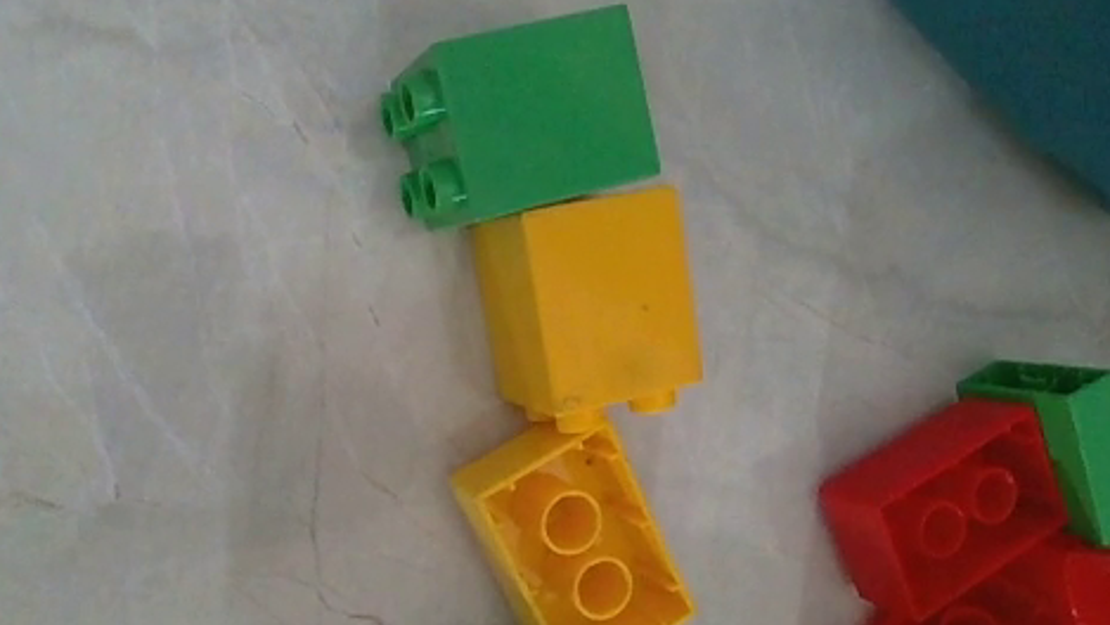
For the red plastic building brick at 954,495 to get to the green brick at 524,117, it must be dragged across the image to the left.
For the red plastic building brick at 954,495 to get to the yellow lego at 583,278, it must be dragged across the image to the left.
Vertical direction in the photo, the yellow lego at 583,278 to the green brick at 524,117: up.
